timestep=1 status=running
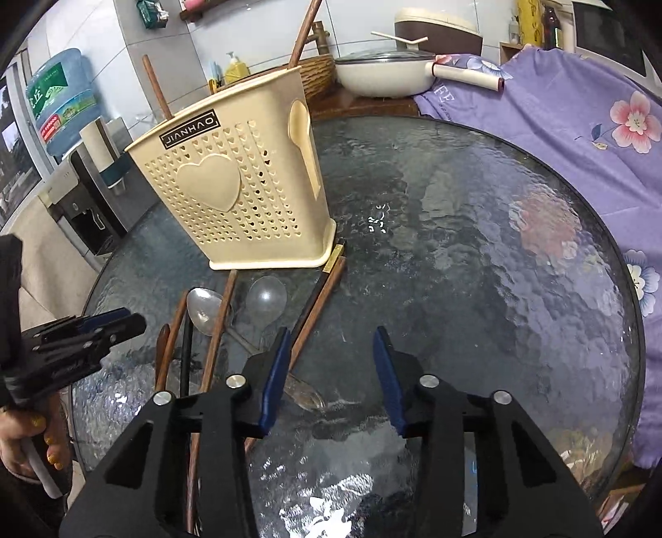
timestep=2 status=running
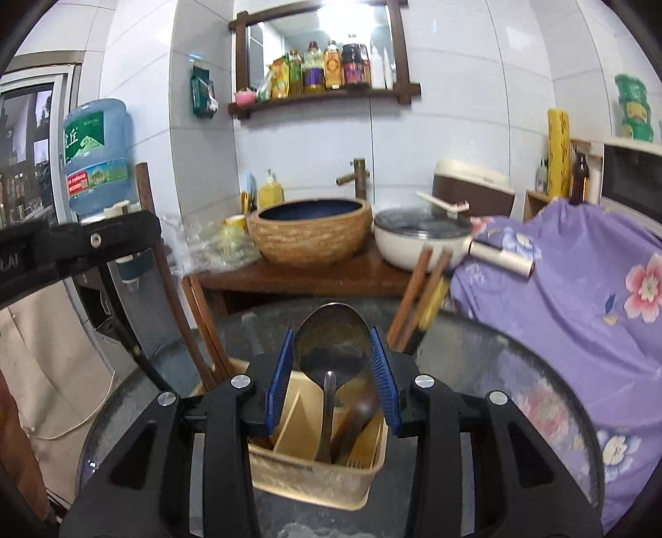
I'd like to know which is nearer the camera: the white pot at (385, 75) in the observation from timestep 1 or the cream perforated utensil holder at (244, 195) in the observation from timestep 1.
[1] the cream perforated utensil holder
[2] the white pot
1
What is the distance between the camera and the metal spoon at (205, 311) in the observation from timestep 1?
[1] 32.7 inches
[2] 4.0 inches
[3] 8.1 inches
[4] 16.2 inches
3
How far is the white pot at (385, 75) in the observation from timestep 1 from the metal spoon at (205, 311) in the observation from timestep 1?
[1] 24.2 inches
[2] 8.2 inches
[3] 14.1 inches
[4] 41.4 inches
1
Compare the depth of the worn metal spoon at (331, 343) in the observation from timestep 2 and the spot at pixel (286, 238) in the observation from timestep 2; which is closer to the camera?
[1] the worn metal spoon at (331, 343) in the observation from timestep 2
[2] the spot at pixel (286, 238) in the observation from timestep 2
1
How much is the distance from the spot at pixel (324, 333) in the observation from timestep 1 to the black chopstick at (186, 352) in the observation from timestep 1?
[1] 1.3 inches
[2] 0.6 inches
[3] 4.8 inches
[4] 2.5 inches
3
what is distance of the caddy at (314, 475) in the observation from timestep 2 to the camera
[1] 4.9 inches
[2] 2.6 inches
1
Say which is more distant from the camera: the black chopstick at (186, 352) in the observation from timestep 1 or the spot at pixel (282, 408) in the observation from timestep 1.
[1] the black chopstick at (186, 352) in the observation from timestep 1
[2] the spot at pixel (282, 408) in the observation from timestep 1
1
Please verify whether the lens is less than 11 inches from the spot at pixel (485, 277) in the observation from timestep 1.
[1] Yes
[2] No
1
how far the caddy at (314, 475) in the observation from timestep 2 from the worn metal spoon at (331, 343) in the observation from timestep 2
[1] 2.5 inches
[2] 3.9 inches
2
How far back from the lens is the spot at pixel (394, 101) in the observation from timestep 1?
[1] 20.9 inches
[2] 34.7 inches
1
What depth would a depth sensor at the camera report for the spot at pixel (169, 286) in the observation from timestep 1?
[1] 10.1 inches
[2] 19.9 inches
1
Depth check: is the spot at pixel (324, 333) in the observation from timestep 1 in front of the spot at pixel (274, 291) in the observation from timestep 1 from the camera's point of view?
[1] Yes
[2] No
1
